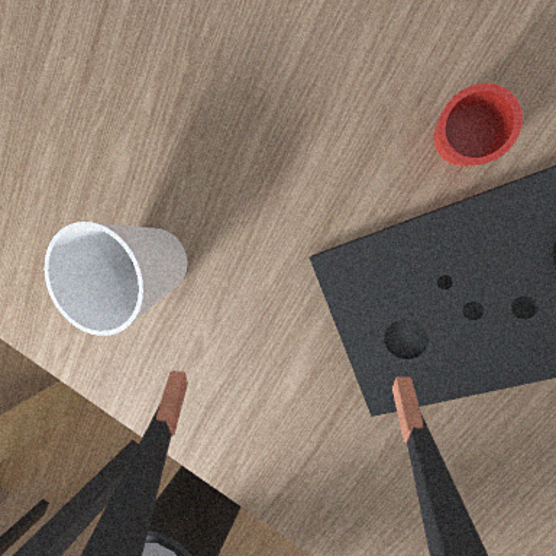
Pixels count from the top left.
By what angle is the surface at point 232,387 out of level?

0 deg

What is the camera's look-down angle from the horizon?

69 deg

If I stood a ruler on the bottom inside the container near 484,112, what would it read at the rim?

3 centimeters

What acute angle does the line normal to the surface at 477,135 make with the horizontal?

90 deg

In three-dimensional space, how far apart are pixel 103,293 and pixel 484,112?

29 centimeters

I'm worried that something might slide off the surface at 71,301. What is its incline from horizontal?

81 deg

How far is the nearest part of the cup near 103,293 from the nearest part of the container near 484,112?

19 centimeters

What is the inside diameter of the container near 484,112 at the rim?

3 centimeters

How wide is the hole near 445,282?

1 centimeter

